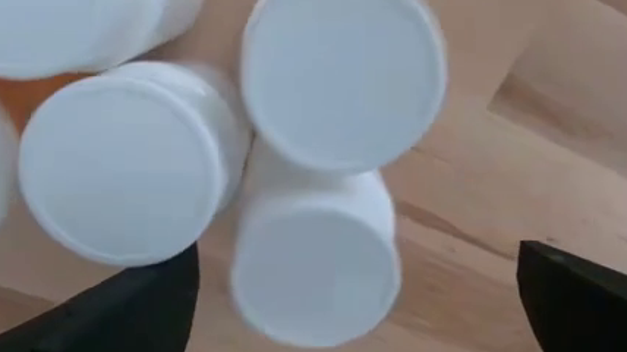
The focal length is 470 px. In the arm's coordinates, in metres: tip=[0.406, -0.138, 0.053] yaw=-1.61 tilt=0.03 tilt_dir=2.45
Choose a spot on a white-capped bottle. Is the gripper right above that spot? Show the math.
White-capped bottle: pixel (315, 257)
Where the gripper would land: (365, 255)
Gap right in the picture ≈ -0.011 m
Gap up in the picture ≈ 0.008 m
Picture right, in the arm's axes = (cos(yaw), sin(yaw)) = (cos(-1.61), sin(-1.61)) = (-0.039, -0.999)
Picture up, in the arm's axes = (-sin(yaw), cos(yaw)) = (0.999, -0.039)
Move = gap right · picture right + gap up · picture up = -0.011 · (-0.039, -0.999) + 0.008 · (0.999, -0.039) = (0.008, 0.011) m
New position = tip + move = (0.406, -0.138) + (0.008, 0.011) = (0.414, -0.127) m
Length of the move = √(0.008² + 0.011²) = 0.014 m
Lined up (within 0.02 m)? 0.014 < 0.02, so yes
